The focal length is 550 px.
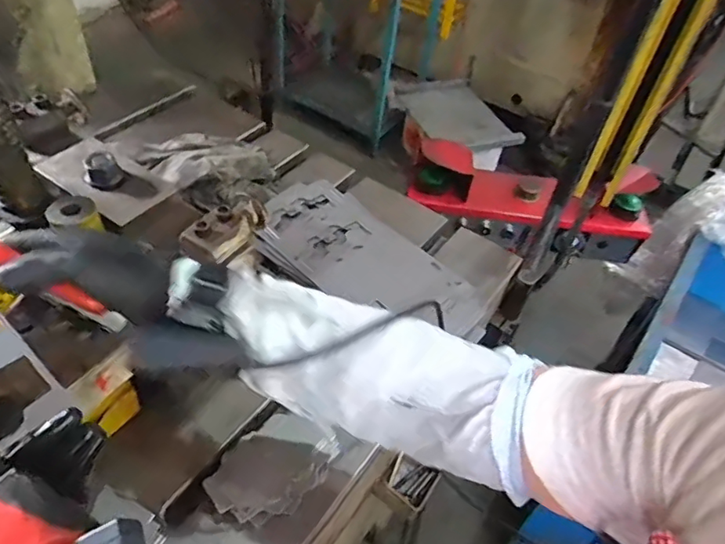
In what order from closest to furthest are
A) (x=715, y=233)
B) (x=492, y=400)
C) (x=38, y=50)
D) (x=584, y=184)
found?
(x=492, y=400) → (x=584, y=184) → (x=38, y=50) → (x=715, y=233)

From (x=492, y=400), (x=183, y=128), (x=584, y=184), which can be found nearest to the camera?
(x=492, y=400)

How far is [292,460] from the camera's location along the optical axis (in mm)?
553

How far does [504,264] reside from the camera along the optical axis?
78.3 cm

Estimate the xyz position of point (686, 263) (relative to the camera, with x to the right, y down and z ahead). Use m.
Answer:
(0.865, -0.022, 1.461)

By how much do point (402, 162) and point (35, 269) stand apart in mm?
2619

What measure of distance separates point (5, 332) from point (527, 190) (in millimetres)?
1125

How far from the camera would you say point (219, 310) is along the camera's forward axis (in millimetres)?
366

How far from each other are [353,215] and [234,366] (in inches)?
16.46

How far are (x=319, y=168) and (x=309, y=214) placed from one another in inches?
10.51

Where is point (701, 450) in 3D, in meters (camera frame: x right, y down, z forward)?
(0.149, 0.079, 0.242)

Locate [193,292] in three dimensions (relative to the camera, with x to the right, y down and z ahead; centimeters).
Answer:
(-11.2, 1.4, 36.6)

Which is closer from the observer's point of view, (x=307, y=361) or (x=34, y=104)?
(x=307, y=361)

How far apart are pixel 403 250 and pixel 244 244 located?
0.748 ft

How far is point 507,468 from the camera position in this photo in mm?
324

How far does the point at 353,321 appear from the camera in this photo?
0.38 metres

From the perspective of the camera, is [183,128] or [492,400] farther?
[183,128]

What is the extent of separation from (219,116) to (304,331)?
0.82 m

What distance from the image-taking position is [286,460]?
55.2 centimetres

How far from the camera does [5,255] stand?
0.38m

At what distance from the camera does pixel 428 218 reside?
0.89 m

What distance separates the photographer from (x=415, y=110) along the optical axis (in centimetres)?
263.8

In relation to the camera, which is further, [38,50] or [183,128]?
[183,128]
